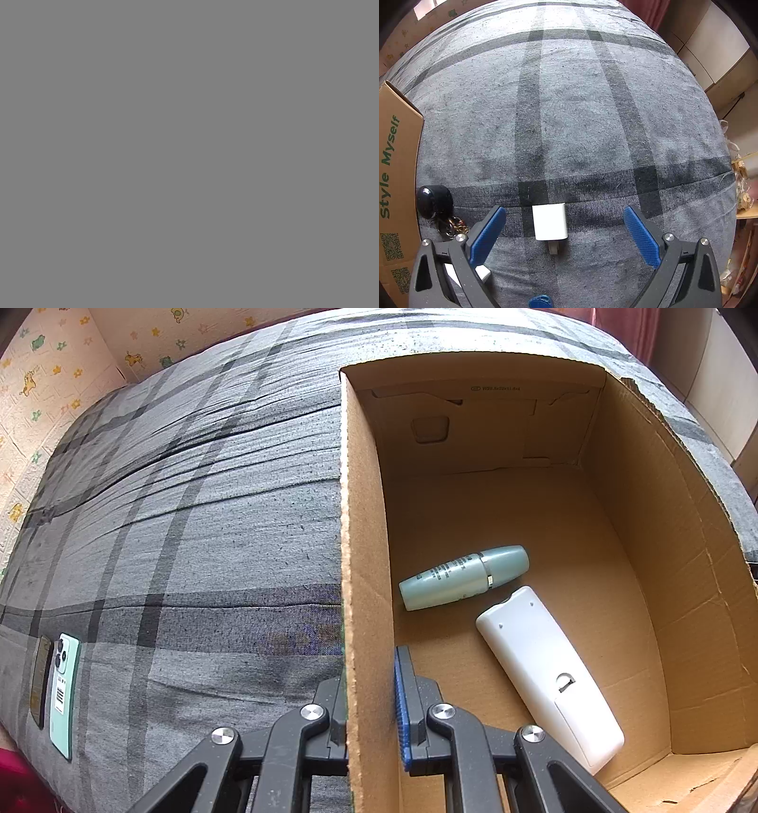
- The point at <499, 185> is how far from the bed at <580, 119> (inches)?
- ~4 in
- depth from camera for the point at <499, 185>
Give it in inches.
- Somewhere near 5 in.
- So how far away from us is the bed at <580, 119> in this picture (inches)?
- 6 in, roughly.
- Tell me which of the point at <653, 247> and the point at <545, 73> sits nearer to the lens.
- The point at <653, 247> is closer.
